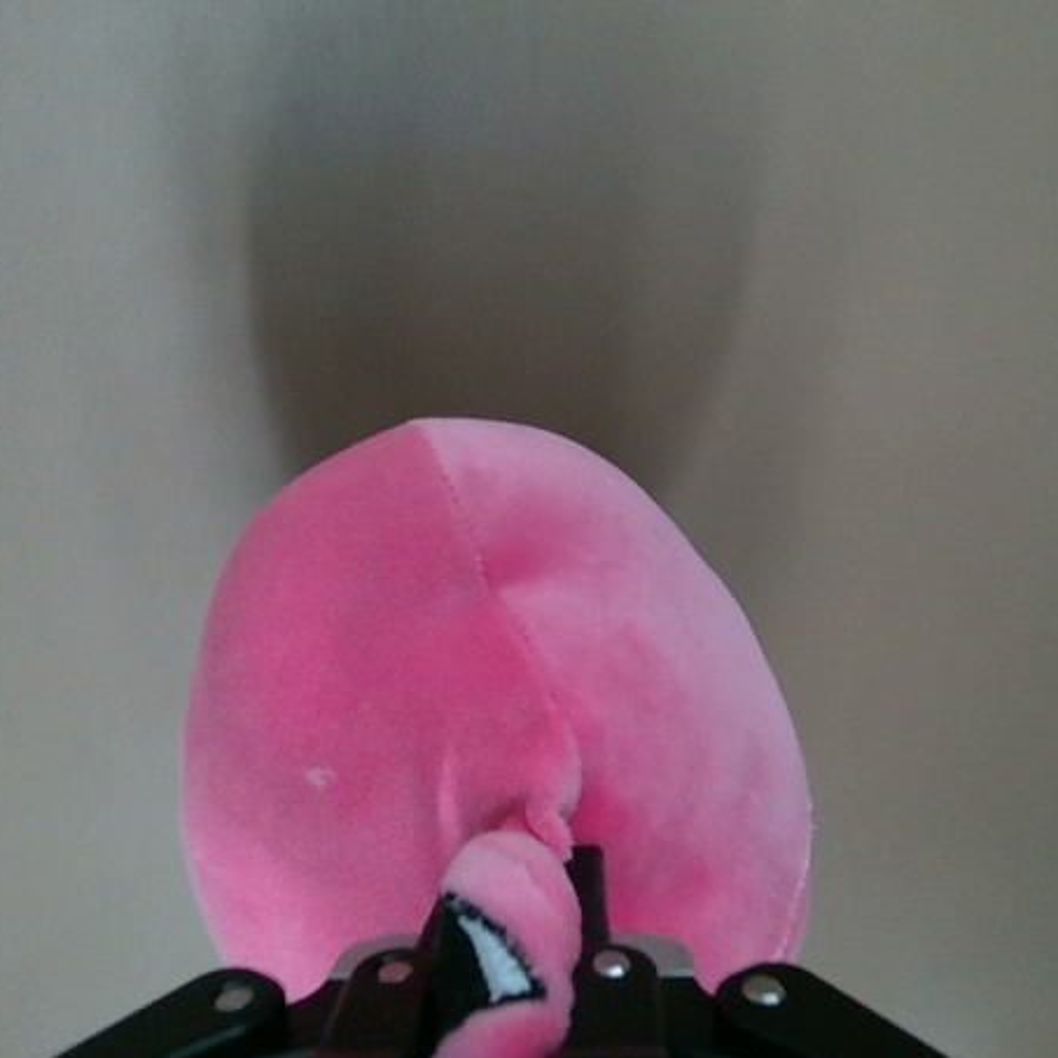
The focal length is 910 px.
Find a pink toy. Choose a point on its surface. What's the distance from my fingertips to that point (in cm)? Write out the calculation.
Where the fingertips would meet: at (527, 893), depth: about 16.4 cm
Pink toy: at (475, 666), depth: about 16.6 cm
Ahead = object depth - fingertip depth = 16.6 - 16.4 = 0.2 cm
Right of the fingertips: about -1.0 cm
Down from the fingertips: about -4.1 cm
Straight-line distance = sqrt(ahead^2 + right^2 + down^2) = sqrt(0.2^2 + (-1.0)^2 + (-4.1)^2) = 4.2 cm
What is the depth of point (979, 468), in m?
0.38
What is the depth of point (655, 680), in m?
0.18
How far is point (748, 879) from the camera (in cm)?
18.2
